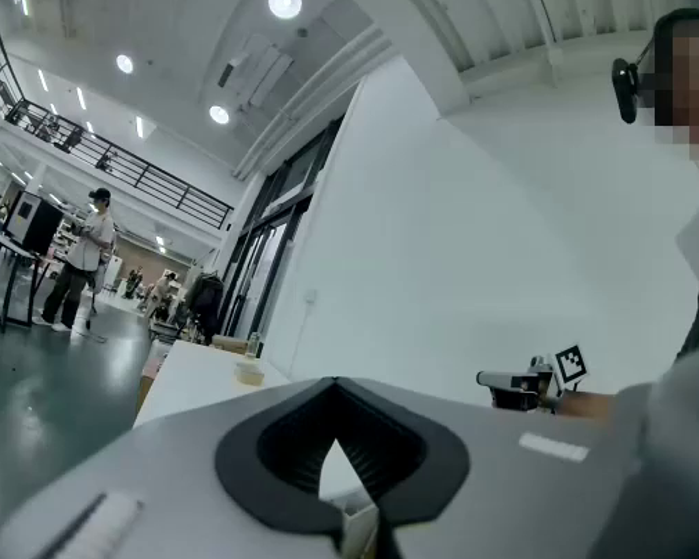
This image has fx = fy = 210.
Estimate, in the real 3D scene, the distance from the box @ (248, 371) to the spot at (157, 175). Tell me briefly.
Straight-line distance, the box @ (248, 371) to the spot at (157, 175): 6.34 metres.
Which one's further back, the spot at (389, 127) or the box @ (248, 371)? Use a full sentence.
Between the spot at (389, 127) and the box @ (248, 371), the greater distance from the camera belongs to the spot at (389, 127).
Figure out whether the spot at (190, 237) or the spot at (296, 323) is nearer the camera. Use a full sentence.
Of the spot at (296, 323) and the spot at (190, 237), the one in front from the camera's view is the spot at (296, 323).
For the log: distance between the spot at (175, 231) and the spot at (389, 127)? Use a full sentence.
The straight-line distance between the spot at (175, 231) and the spot at (389, 127) is 6.19 metres.
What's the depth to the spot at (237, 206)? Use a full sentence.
The z-distance from the camera to the spot at (237, 206) is 4.97 metres.
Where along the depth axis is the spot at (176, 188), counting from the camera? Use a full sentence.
Judging by eye, the spot at (176, 188) is 4.29 metres from the camera.
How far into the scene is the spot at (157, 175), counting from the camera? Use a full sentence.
The image puts the spot at (157, 175) at a depth of 3.86 metres.
